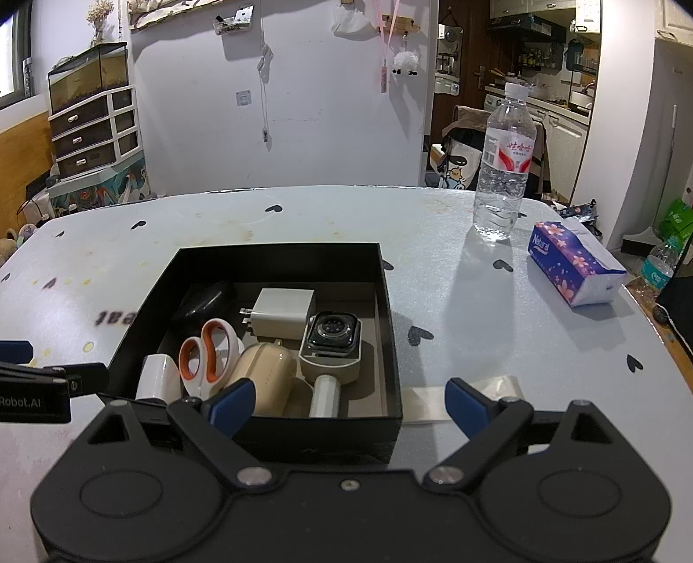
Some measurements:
[request] Quick one: depth of point (373,294)? Measure in millimetres.
[reply] Maybe 315 mm.
[request] farther from camera: point (179,180) than point (406,455)?
[reply] yes
[request] How far is point (214,184) from point (179,180)? Measure in millimetres.
[reply] Around 164 mm, point to point.
[request] what is distance of point (475,126) to the camera
Measure in millimetres.
[reply] Around 1031 mm.
